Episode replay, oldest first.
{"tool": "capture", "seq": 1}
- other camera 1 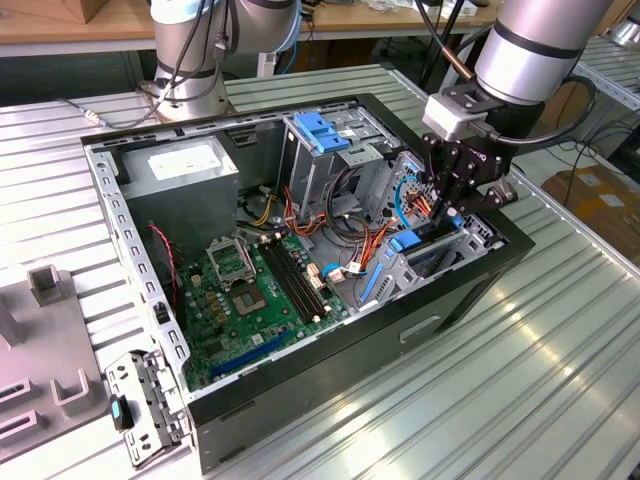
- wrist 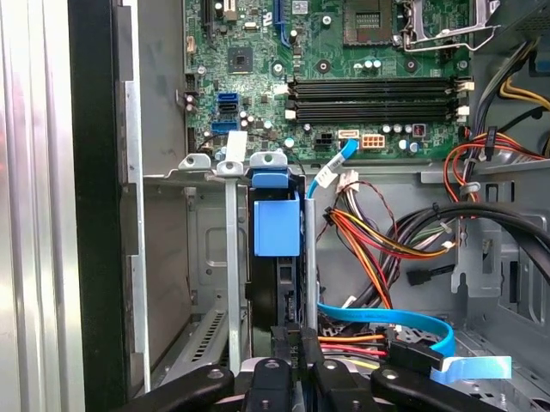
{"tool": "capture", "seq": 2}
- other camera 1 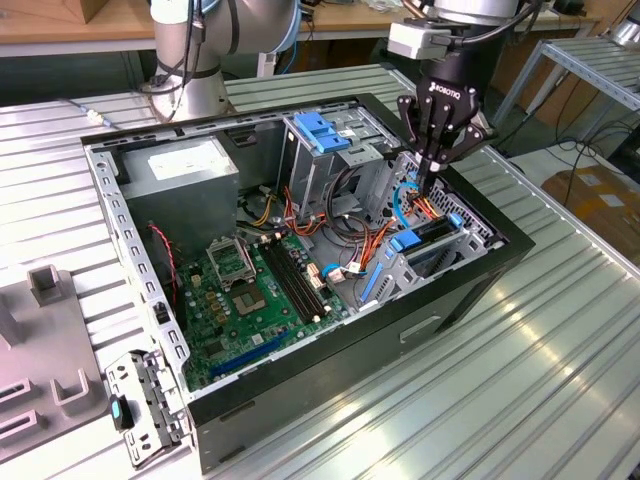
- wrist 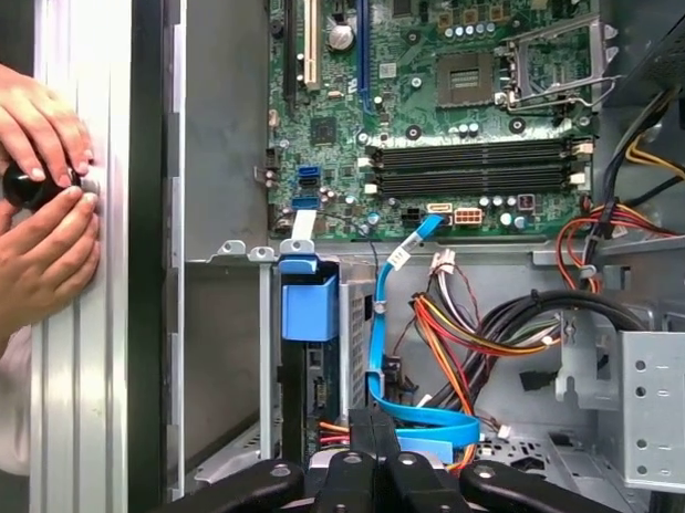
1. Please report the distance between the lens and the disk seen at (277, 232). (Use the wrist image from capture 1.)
around 6.2 inches
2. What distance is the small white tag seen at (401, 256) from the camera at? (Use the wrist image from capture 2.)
around 11.2 inches
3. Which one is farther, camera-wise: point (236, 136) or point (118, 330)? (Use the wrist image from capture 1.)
point (236, 136)
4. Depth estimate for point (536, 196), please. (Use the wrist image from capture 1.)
around 8.5 inches
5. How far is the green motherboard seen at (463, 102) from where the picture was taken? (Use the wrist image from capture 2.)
around 12.8 inches
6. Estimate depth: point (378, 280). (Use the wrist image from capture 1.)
around 9.5 inches
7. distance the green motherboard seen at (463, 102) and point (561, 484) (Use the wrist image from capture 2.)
around 10.3 inches
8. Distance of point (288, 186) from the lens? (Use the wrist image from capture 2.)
around 14.1 inches
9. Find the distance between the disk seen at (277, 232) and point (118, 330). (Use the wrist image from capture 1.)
around 3.2 inches
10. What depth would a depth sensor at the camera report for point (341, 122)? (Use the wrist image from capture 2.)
around 13.8 inches
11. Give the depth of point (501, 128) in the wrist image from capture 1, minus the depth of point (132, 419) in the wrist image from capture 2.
3.5 inches
